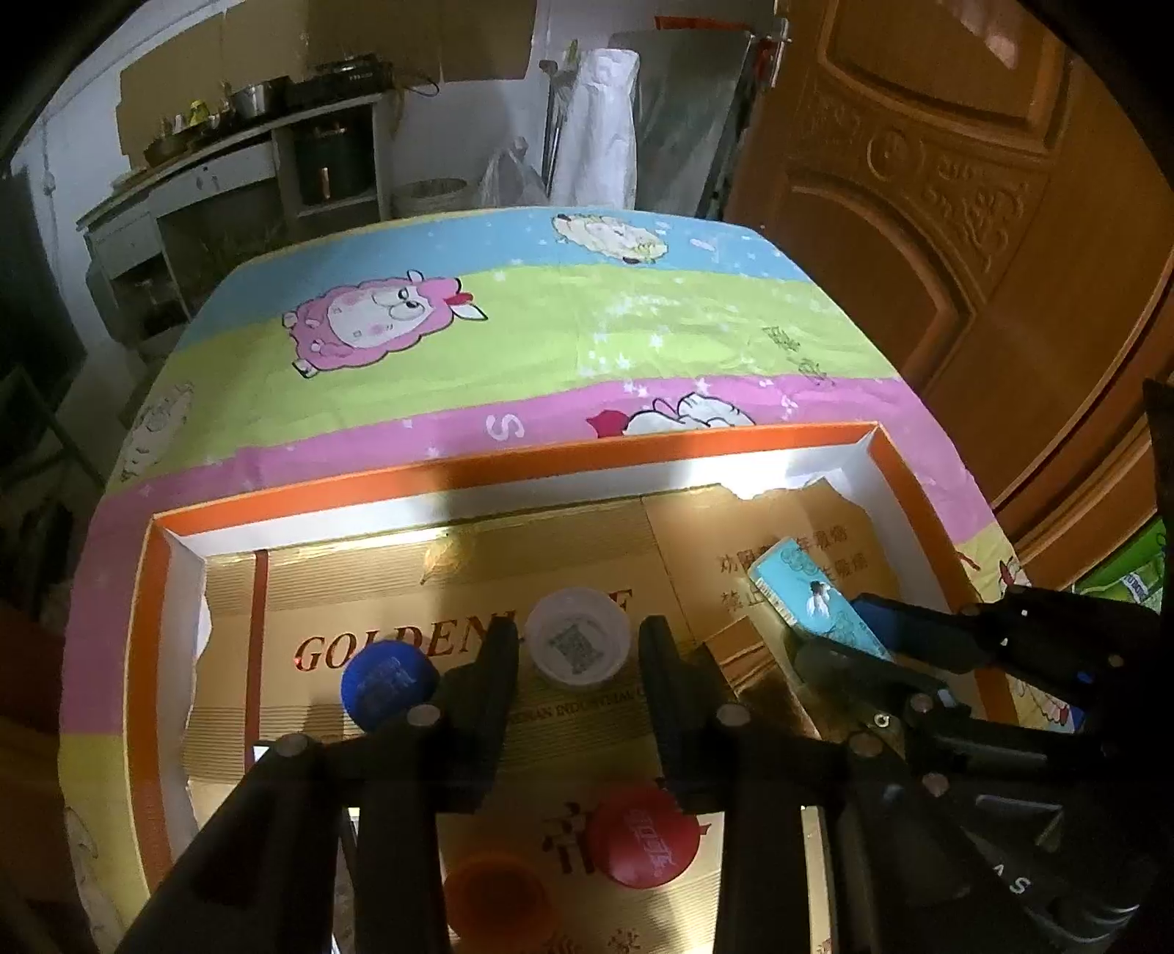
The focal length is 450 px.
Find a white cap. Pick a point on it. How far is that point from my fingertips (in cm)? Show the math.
Where the fingertips would meet: pixel (581, 630), depth ≈ 13.1 cm
White cap: pixel (577, 634), depth ≈ 12.6 cm
Ahead = object depth − fingertip depth = 12.6 − 13.1 = -0.5 cm
Right of the fingertips ≈ -0.1 cm
Down from the fingertips ≈ 0.0 cm
Straight-line distance = √(ahead² + right² + down²) = √((-0.5)² + (-0.1)² + 0.0²) = 0.5 cm
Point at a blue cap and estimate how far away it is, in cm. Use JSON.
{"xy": [389, 677], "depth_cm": 10.9}
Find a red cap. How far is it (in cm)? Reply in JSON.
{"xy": [642, 839], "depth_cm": 9.2}
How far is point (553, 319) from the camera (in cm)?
23.3
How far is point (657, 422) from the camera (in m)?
0.195
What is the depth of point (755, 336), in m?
0.255
